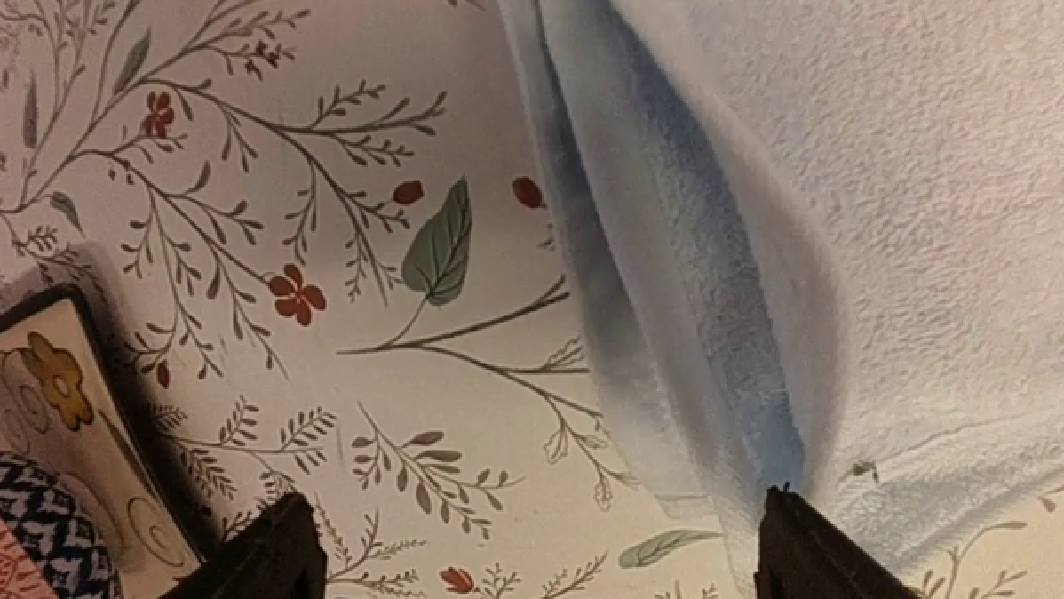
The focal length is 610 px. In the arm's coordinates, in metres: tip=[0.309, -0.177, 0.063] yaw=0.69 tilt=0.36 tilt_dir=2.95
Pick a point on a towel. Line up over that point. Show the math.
Towel: at (810, 32)
Spot straight below the gripper: (591, 395)
Offset right in the image ~ 0.046 m
Offset up in the image ~ 0.086 m
Image right, in the arm's axes = (cos(yaw), sin(yaw)) = (cos(0.69), sin(0.69)) = (0.771, 0.637)
Image up, in the arm's axes = (-sin(yaw), cos(yaw)) = (-0.637, 0.771)
Move = offset right * image right + offset up * image up = 0.046 * (0.771, 0.637) + 0.086 * (-0.637, 0.771) = (-0.019, 0.096) m
New position = tip + move = (0.309, -0.177) + (-0.019, 0.096) = (0.290, -0.081) m
Length of the move = sqrt((-0.019)**2 + 0.096**2) = 0.098 m
Lined up to begin with (within 0.02 m)? 0.098 >= 0.02, so no
